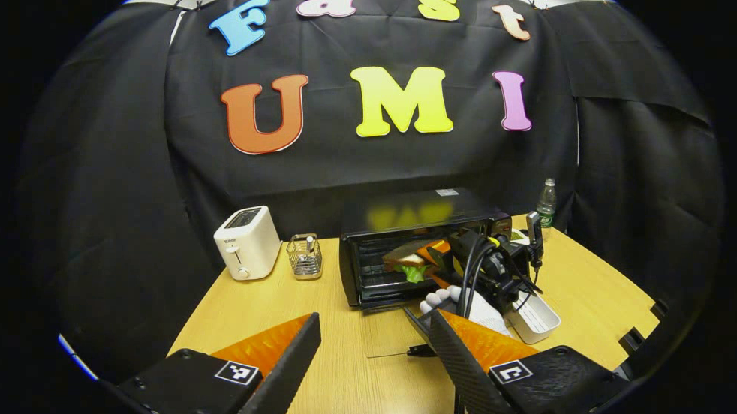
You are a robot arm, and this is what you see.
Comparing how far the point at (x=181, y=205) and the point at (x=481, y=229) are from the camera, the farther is the point at (x=181, y=205).
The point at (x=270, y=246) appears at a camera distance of 61.7 cm.
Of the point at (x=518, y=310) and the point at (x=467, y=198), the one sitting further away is the point at (x=467, y=198).
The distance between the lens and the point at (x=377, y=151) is 75.3 cm.
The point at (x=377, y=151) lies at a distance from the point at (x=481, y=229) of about 46.5 cm.
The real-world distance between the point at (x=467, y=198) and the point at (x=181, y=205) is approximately 93.6 cm.
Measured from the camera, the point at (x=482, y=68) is 68.5 cm away.
